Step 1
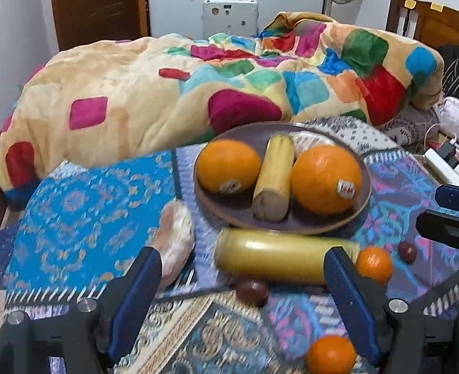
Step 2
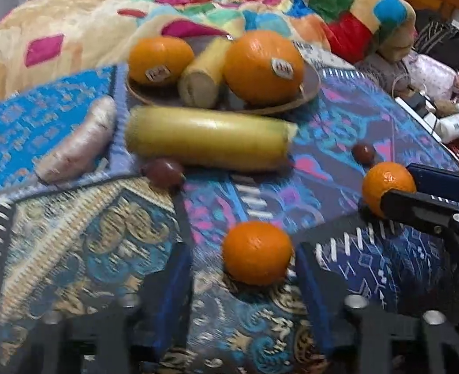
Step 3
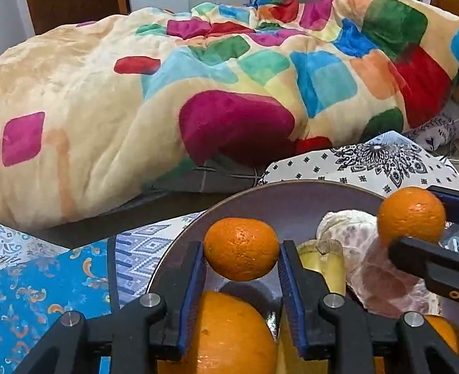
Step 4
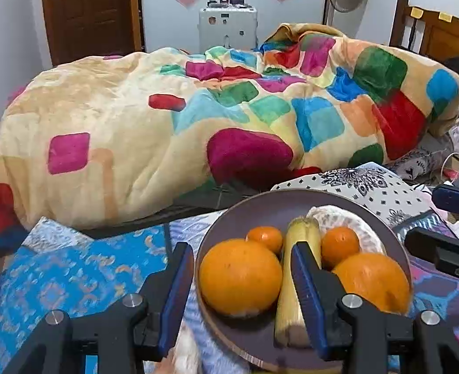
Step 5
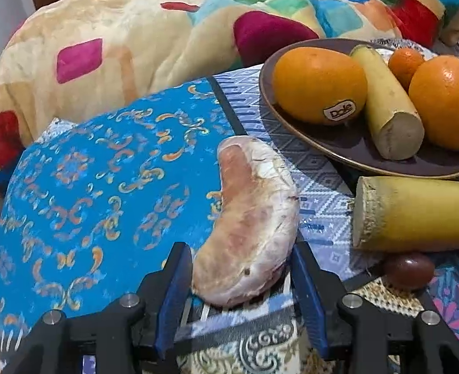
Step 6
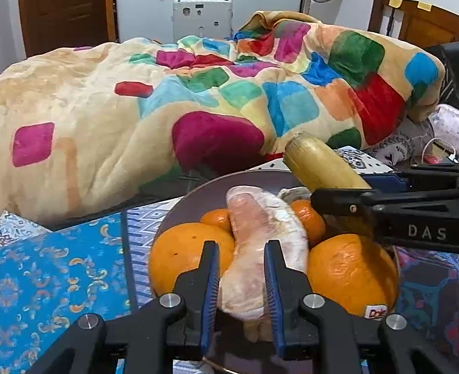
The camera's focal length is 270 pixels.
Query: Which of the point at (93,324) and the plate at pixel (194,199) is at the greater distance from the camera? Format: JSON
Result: {"estimate": "plate at pixel (194,199)"}
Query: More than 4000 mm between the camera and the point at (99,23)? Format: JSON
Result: {"estimate": false}
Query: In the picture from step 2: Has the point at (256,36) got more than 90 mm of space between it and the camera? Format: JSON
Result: {"estimate": true}
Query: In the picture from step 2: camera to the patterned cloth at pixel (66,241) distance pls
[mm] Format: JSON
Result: {"estimate_mm": 141}
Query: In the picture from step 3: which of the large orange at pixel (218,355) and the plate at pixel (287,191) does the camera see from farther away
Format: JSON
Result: {"estimate": "plate"}
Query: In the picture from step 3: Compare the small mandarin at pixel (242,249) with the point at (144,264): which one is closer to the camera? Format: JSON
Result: {"estimate": "small mandarin at pixel (242,249)"}
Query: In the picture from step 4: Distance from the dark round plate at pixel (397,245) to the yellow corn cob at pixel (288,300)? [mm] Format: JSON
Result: {"estimate_mm": 134}
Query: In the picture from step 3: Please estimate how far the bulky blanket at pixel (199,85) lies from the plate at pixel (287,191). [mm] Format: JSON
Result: {"estimate_mm": 203}
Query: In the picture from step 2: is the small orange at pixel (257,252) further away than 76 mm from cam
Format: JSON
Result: {"estimate": true}
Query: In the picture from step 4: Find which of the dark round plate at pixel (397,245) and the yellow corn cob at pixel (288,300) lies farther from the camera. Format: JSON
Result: {"estimate": "dark round plate"}
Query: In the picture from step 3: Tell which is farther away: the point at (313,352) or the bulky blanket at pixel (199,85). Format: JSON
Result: {"estimate": "bulky blanket at pixel (199,85)"}
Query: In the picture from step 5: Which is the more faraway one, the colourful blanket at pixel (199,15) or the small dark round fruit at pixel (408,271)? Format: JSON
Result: {"estimate": "colourful blanket"}
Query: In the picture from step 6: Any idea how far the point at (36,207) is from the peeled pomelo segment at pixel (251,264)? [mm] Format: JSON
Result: {"estimate_mm": 402}
